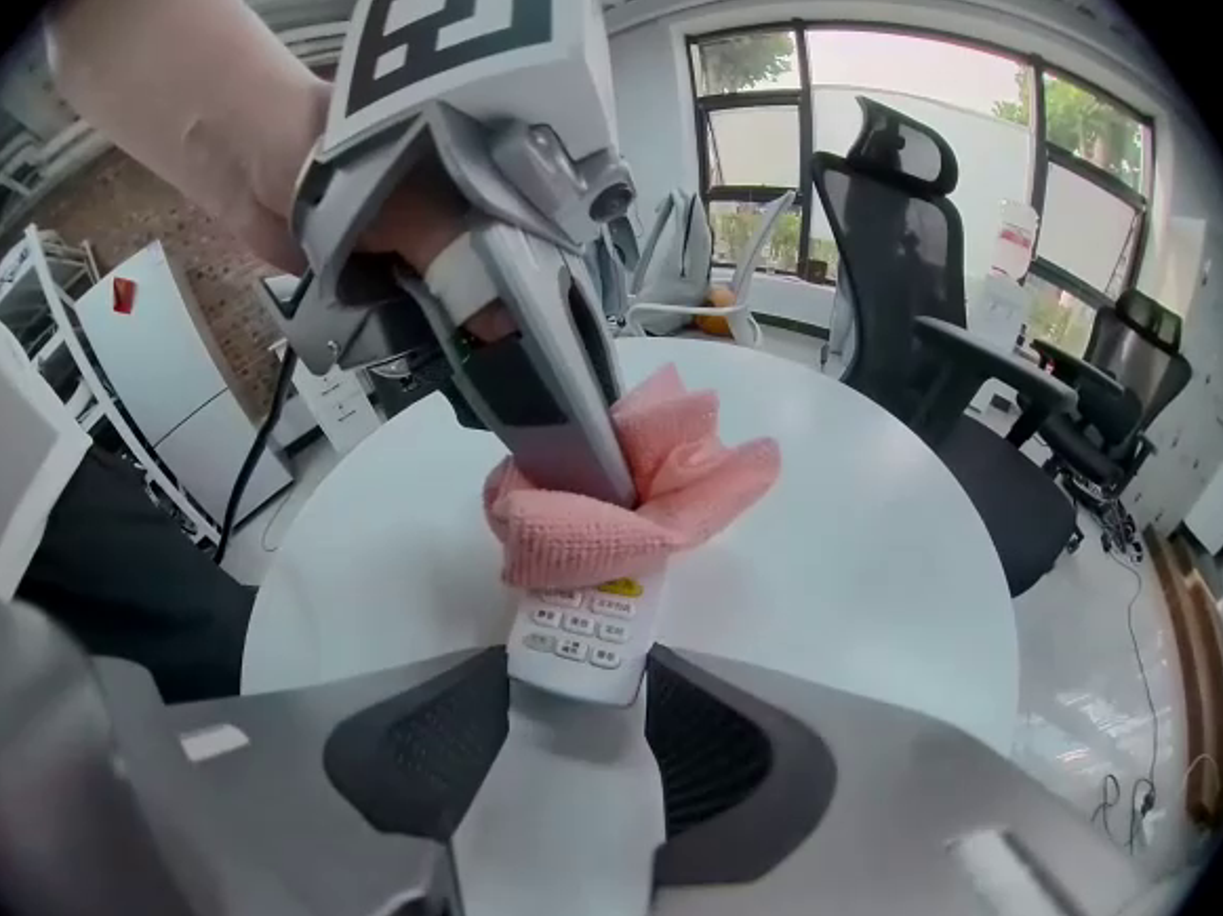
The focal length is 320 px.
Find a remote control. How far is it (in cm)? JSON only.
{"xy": [582, 645], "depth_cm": 8.7}
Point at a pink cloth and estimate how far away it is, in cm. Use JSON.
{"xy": [596, 548], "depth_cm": 11.2}
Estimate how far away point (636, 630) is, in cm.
8.9
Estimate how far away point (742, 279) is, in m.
0.704
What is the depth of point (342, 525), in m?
0.204
